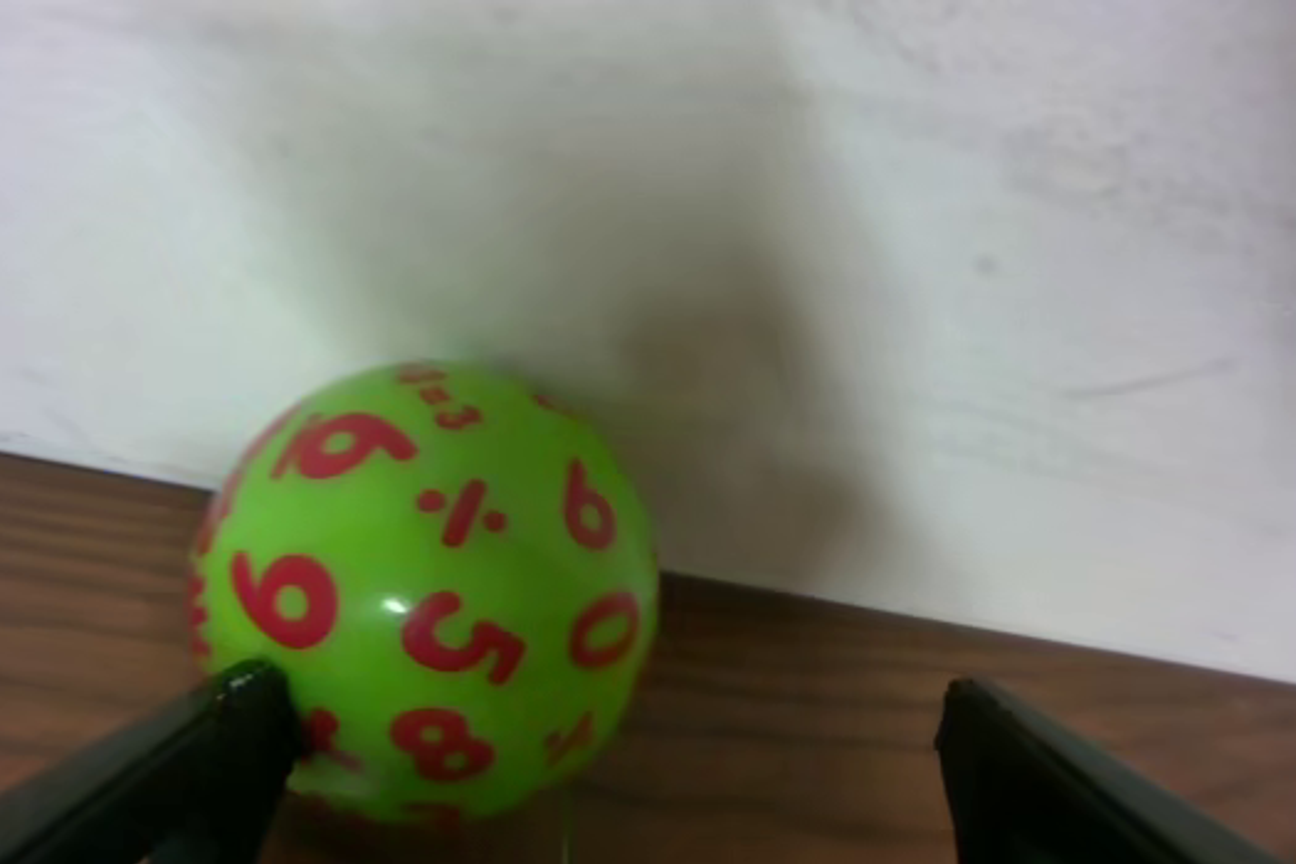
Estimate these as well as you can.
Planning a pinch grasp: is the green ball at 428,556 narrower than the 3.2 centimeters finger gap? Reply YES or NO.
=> NO
